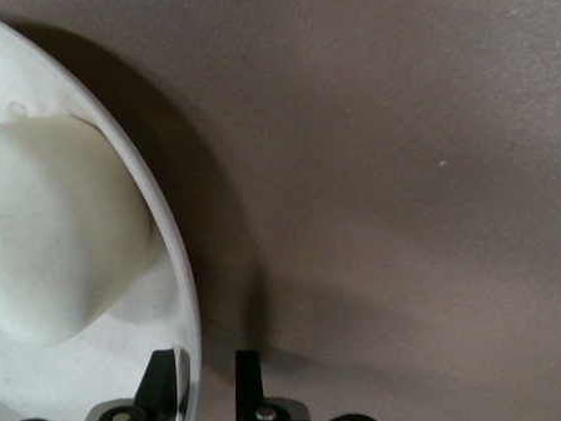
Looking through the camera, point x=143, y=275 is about 0.155 m away.
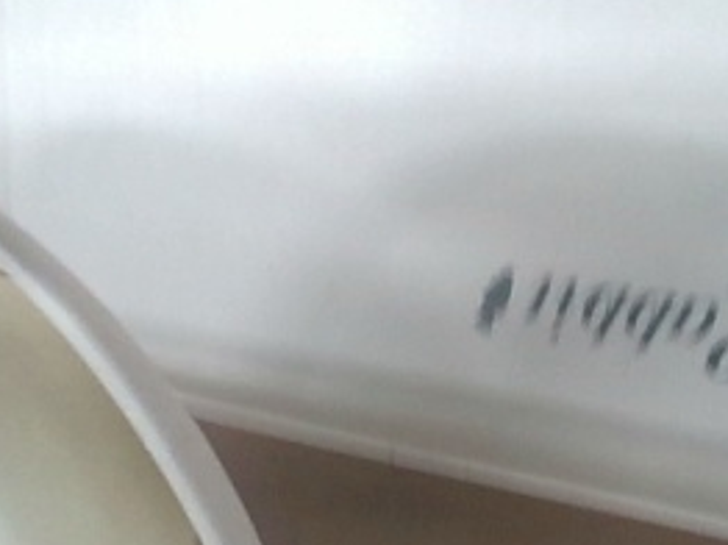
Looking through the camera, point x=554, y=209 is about 0.272 m away.
